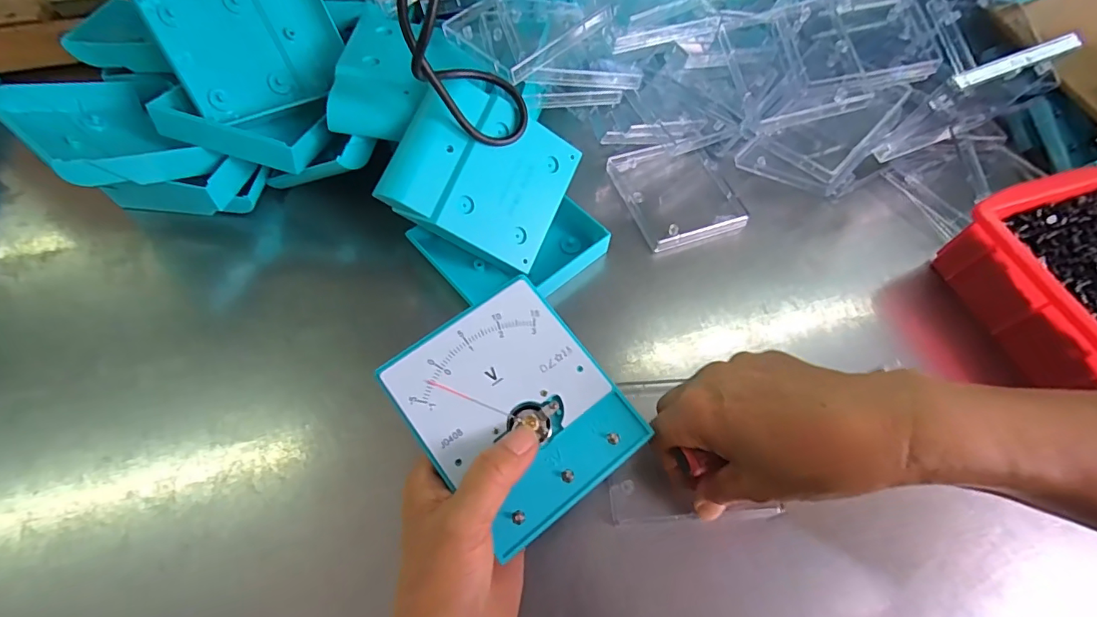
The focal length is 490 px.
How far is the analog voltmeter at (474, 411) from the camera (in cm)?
25.2
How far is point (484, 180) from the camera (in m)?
0.327
